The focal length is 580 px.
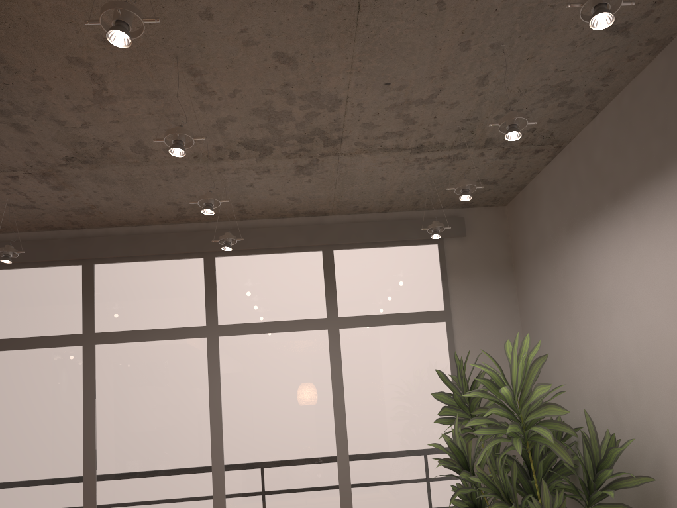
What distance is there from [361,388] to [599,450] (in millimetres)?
2104

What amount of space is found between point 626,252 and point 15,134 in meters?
3.54

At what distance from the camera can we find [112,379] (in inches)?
186

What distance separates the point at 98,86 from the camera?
297cm

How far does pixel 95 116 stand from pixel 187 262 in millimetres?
1952

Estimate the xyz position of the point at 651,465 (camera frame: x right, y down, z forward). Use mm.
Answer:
(1745, 1175, 3175)

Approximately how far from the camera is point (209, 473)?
4.58 m

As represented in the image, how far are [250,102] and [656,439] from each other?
2.87 m

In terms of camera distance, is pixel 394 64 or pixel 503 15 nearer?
pixel 503 15

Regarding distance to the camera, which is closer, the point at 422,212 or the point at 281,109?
the point at 281,109

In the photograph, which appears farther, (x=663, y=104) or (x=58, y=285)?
(x=58, y=285)

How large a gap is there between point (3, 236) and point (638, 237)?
4.83 meters

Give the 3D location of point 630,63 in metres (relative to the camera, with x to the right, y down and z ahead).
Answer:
(1.52, -0.98, 3.16)

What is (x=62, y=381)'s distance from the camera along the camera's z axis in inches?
185

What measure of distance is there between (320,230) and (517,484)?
2.58m

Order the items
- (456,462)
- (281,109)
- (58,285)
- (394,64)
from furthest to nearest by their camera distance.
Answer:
(58,285) > (456,462) > (281,109) > (394,64)

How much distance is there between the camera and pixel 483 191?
16.0 ft

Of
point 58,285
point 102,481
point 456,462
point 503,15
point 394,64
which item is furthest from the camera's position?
point 58,285

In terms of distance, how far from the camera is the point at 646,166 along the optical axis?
10.5 feet

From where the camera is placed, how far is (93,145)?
3.57 metres

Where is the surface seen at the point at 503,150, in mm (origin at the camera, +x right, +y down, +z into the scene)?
(1131, -704, 4114)

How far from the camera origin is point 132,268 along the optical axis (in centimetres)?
497

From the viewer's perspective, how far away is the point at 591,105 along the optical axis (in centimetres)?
357
